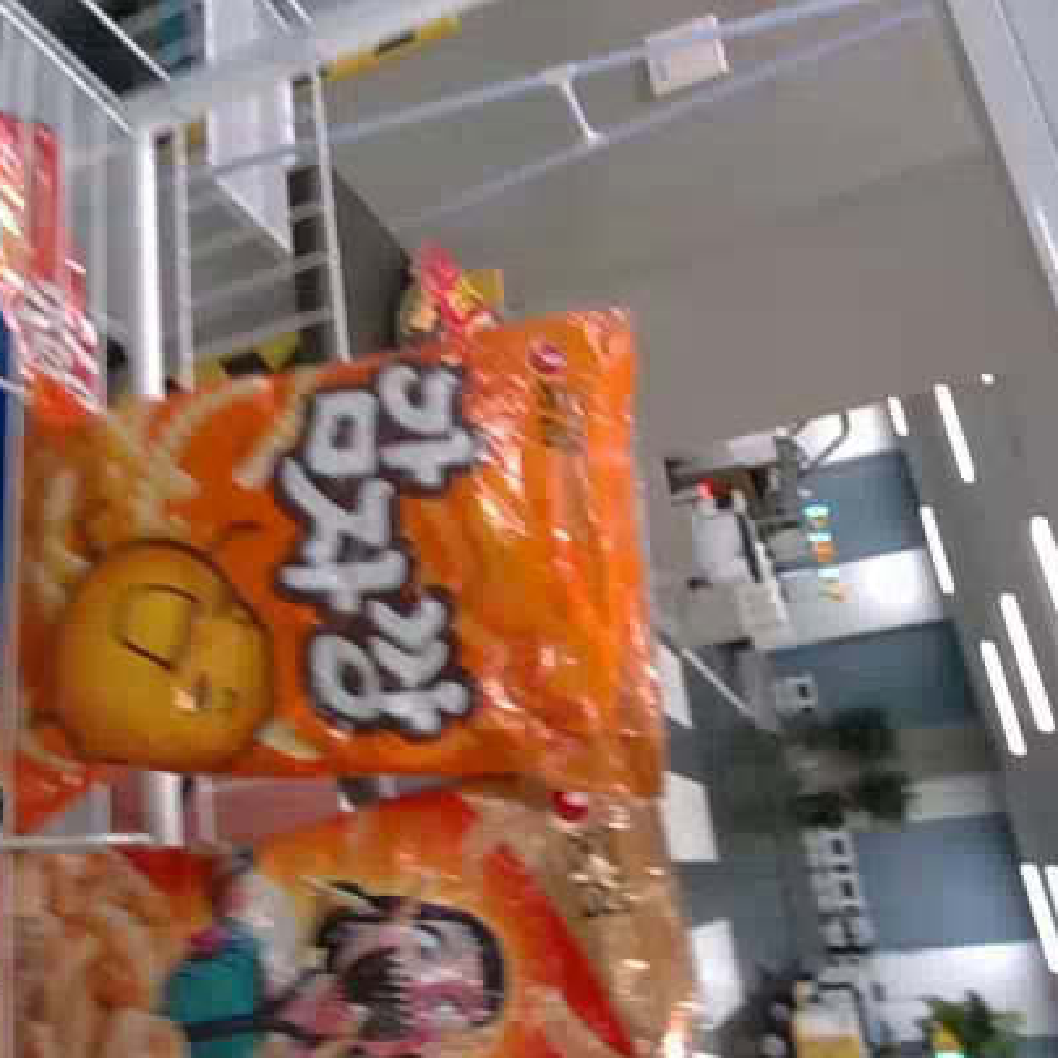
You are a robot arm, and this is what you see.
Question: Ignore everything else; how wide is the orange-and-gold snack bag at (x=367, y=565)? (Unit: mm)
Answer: 133

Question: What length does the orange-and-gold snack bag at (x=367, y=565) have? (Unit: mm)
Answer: 204

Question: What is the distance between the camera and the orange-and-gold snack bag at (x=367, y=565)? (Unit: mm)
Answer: 321

